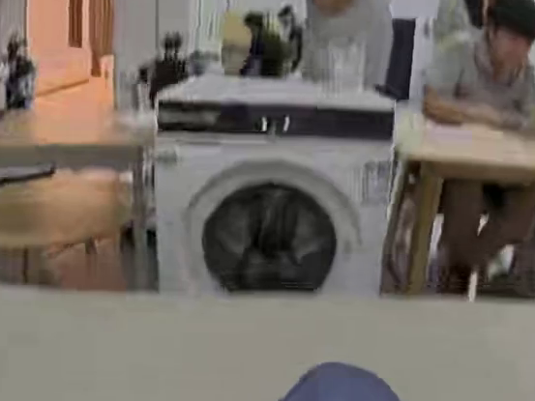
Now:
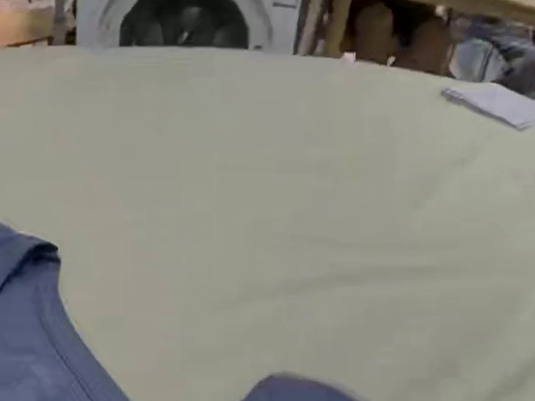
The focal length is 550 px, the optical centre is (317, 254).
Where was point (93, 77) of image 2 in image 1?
[178, 367]
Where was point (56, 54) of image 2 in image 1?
[136, 312]
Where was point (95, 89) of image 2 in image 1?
[181, 394]
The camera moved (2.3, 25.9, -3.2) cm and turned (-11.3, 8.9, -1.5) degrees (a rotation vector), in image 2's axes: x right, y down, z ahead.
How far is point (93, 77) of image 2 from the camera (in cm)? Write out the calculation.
Match in image 1: (178, 367)
Lens distortion: too large to triangulate
Depth by eye: about 71.9 cm
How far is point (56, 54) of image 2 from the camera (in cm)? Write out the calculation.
Match in image 1: (136, 312)
Lens distortion: too large to triangulate
Depth by eye: about 82.6 cm
